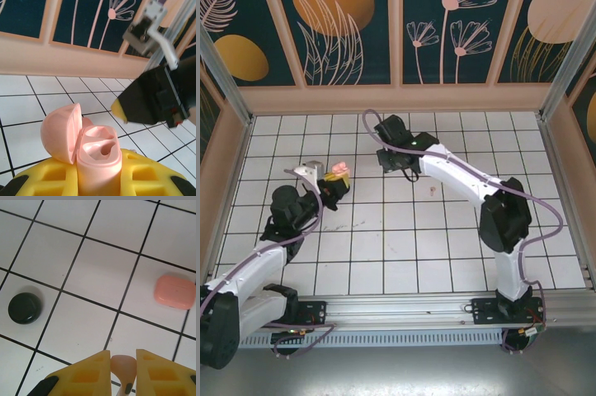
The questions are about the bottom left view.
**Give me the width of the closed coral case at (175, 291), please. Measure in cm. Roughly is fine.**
Roughly 6 centimeters.

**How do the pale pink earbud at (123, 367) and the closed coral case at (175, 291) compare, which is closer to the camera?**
The pale pink earbud.

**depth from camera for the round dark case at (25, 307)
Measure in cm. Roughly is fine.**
Roughly 24 centimeters.

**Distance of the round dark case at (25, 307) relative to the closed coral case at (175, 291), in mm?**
Roughly 224 millimeters.

